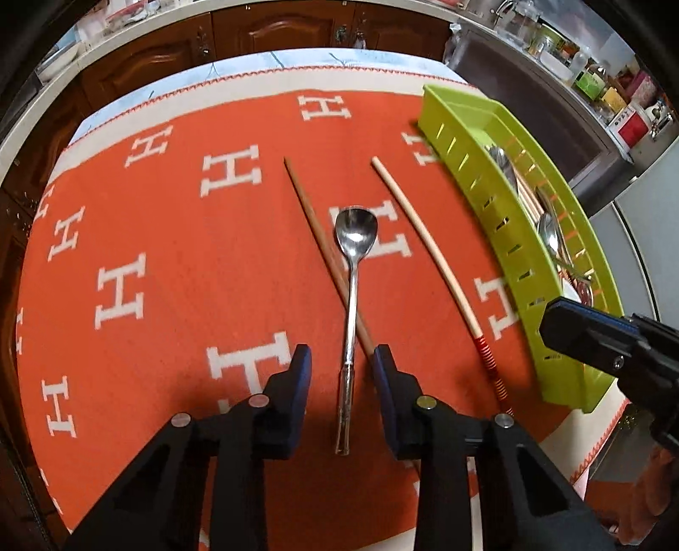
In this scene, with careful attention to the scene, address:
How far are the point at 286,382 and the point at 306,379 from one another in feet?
0.046

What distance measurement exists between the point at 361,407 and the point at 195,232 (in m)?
0.145

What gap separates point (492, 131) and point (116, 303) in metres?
0.392

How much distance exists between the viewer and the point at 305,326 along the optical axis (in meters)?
0.138

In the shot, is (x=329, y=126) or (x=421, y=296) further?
(x=329, y=126)

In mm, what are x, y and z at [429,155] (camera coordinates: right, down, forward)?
(81, -118, 200)

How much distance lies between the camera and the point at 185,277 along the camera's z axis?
0.137 meters

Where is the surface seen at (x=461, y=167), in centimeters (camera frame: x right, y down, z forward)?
(10.1, -9.8, 17.9)

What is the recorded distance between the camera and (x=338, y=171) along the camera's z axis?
17.7 centimetres

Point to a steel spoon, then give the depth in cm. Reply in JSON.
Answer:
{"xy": [353, 271], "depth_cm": 14.7}

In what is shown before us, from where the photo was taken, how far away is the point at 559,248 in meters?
0.177

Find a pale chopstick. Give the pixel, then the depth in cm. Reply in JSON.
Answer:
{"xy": [440, 260], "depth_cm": 15.8}

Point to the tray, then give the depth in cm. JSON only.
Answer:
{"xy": [479, 186], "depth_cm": 16.7}

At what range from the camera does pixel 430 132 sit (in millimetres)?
202

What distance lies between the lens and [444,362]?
0.141 metres

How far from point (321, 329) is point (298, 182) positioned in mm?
101

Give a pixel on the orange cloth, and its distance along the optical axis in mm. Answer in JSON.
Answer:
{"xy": [147, 237], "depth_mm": 142}

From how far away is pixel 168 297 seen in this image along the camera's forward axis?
0.132 meters

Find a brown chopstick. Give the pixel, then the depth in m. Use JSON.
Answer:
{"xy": [316, 224], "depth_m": 0.157}

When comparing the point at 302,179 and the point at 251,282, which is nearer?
the point at 251,282

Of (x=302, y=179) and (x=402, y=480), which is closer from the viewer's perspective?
(x=402, y=480)

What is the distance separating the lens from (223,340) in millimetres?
129
